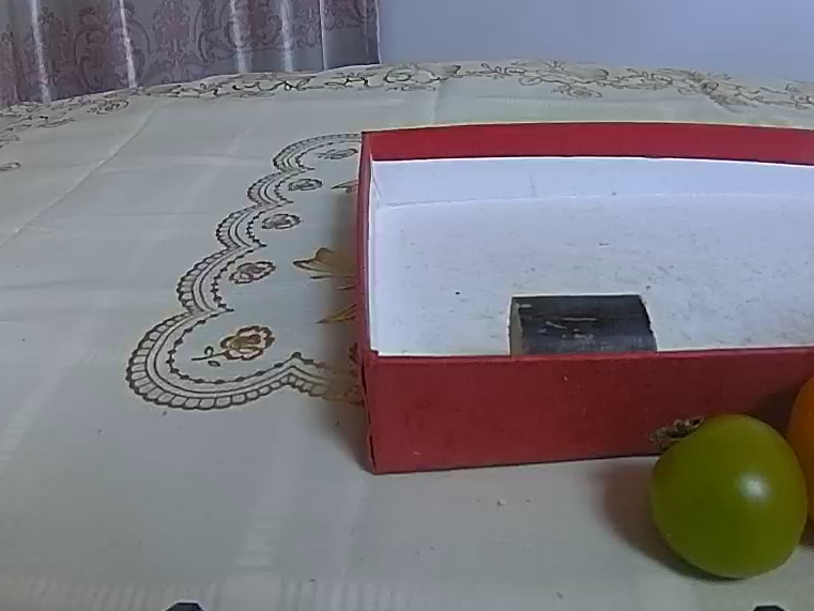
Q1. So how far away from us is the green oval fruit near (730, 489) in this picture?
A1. ~15.5 cm.

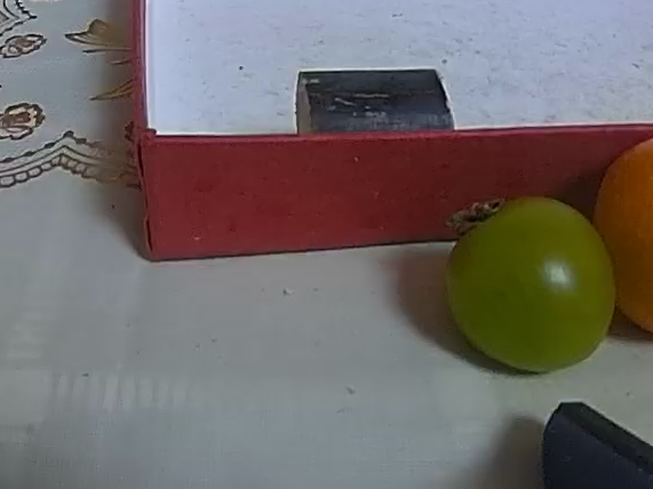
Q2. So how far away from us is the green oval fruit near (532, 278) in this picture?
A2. ~15.5 cm.

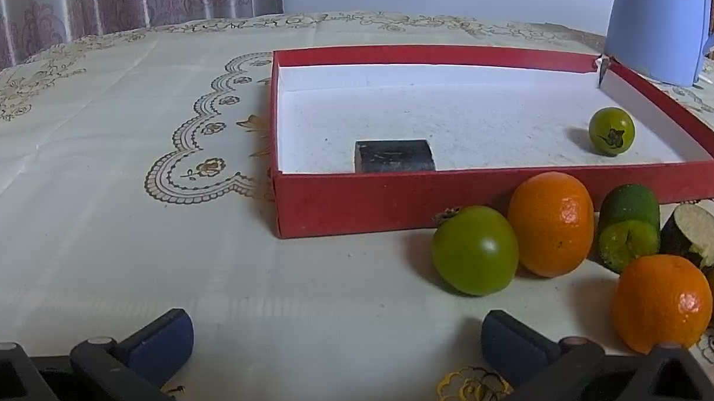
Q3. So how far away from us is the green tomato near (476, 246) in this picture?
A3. ~15.5 cm.

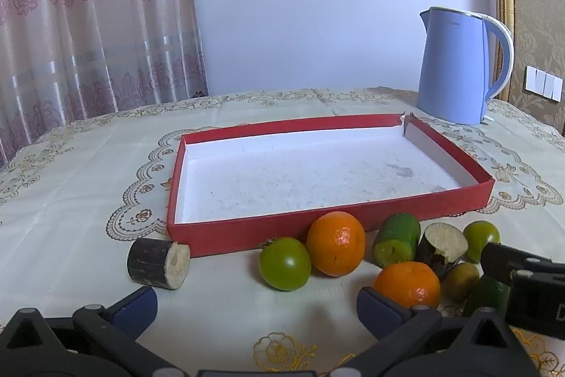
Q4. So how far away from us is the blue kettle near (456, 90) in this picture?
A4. ~44.5 cm.

